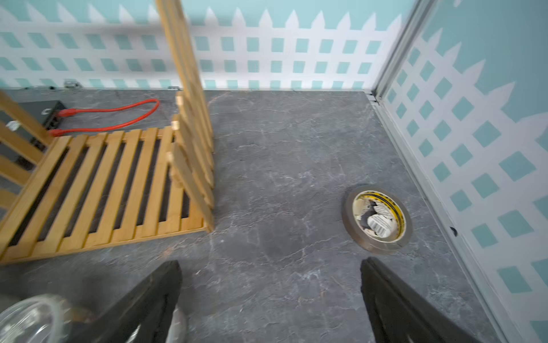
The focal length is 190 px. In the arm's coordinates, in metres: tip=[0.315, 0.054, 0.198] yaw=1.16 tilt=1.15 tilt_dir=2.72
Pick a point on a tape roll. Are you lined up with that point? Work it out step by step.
Tape roll: pixel (376, 219)
Spot straight below the gripper: (265, 312)
Offset right in the image ≈ 0.172 m
Offset up in the image ≈ 0.113 m
Image right, in the arm's axes = (cos(yaw), sin(yaw)) = (cos(1.16), sin(1.16)) = (0.399, 0.917)
Image up, in the arm's axes = (-sin(yaw), cos(yaw)) = (-0.917, 0.399)
Move = offset right × image right + offset up × image up = 0.172 × (0.399, 0.917) + 0.113 × (-0.917, 0.399) = (-0.035, 0.203) m
Goal = tip + move = (0.315, 0.054) + (-0.035, 0.203) = (0.280, 0.257) m
Distance to move = √((-0.035)² + 0.203²) = 0.206 m
Lined up (within 0.02 m)? 0.206 ≥ 0.02, so no
